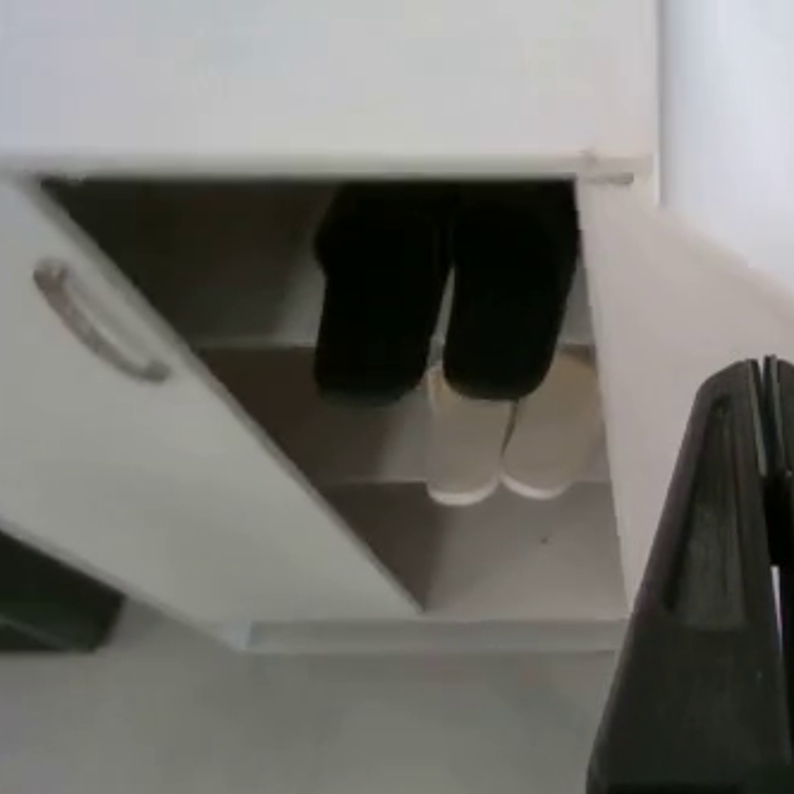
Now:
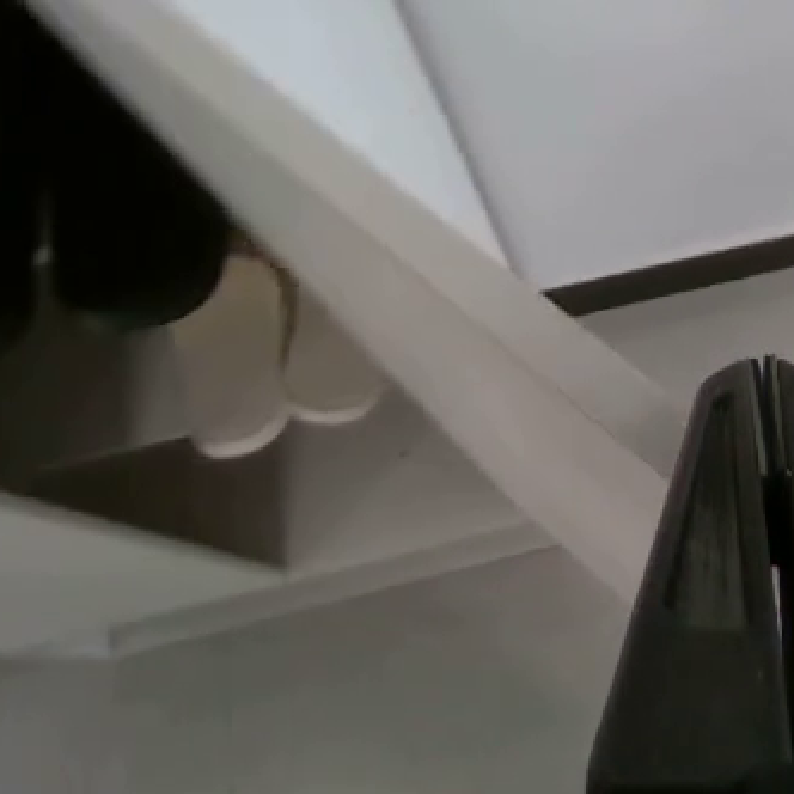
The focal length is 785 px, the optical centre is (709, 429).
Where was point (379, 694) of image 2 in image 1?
[456, 744]
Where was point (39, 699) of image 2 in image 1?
[180, 673]
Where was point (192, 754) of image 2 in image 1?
[286, 755]
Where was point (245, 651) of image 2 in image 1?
[355, 676]
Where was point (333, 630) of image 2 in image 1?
[433, 676]
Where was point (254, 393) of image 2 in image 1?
[484, 462]
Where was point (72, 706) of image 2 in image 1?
[204, 687]
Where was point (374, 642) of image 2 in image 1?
[464, 695]
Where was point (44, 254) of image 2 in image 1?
[431, 344]
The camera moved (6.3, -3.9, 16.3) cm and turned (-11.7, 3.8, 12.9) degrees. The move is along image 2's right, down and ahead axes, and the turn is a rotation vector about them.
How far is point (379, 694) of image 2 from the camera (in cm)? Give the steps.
Match in image 1: (456, 744)
Lens distortion: small
Without the rotation = (456, 744) rotated by (11.7, -3.8, -12.9) degrees = (473, 626)
Shift in x = 473 − 379 = 94 px
Pixels from centre = 473 − 709 = -236 px
Depth = (focal length × move right − pixels from centre × move ahead) / shift = (785 × 6.3 − (-236) × 16.3) / 94 = (4945.5 − (-3846.8)) / 94 = 8792.3 / 94 = 93.5 cm
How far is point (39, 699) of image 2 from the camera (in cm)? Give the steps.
Match in image 1: (180, 673)
Lens distortion: too large to triangulate
Depth ≈ 91.1 cm
